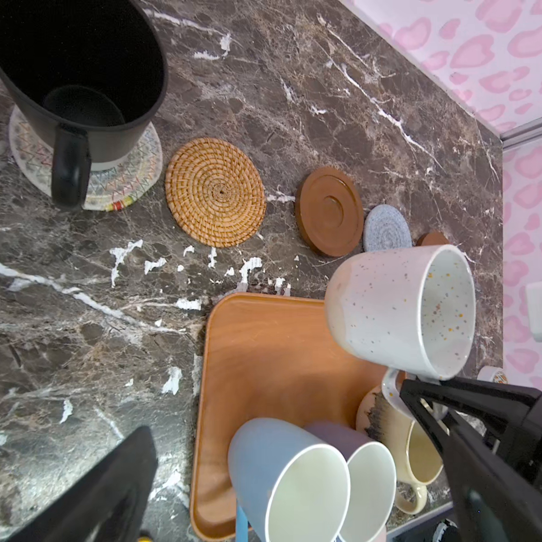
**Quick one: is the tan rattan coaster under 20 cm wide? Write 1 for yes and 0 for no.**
1

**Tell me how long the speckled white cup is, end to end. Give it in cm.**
approximately 11.8 cm

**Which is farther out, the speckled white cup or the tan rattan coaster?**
the tan rattan coaster

